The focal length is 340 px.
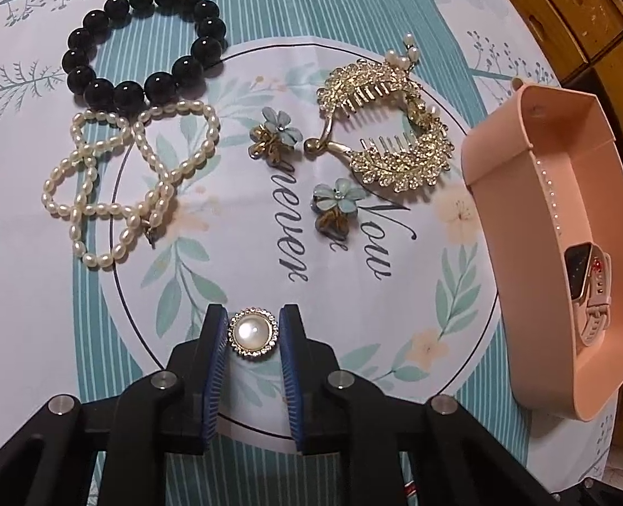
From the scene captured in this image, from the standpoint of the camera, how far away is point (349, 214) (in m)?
0.147

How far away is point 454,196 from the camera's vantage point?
16.5 cm

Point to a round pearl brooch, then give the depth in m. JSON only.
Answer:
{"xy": [254, 335], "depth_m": 0.129}

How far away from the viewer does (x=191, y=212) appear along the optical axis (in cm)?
13.2

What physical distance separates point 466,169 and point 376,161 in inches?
2.22

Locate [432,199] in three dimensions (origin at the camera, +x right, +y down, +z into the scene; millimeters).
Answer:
(60, -25, 161)

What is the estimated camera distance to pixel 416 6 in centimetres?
19.3

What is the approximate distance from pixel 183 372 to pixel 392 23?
223mm

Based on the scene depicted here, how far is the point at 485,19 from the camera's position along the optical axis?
0.215 metres

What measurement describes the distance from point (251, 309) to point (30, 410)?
0.366 feet

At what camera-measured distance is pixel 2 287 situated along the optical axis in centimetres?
10.4

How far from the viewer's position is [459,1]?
0.692ft

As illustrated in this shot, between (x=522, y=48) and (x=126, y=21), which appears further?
(x=522, y=48)

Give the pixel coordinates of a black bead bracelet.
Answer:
[142, 43]

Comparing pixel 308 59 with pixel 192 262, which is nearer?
pixel 192 262

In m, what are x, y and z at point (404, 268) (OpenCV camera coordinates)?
(0.042, 0.007, 0.151)

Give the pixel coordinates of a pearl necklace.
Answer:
[130, 183]

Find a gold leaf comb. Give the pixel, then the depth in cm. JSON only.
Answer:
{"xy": [386, 132], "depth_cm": 16.1}

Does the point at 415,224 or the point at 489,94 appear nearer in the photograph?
the point at 415,224

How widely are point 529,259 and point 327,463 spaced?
12.8 centimetres

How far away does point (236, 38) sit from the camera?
15.2 centimetres
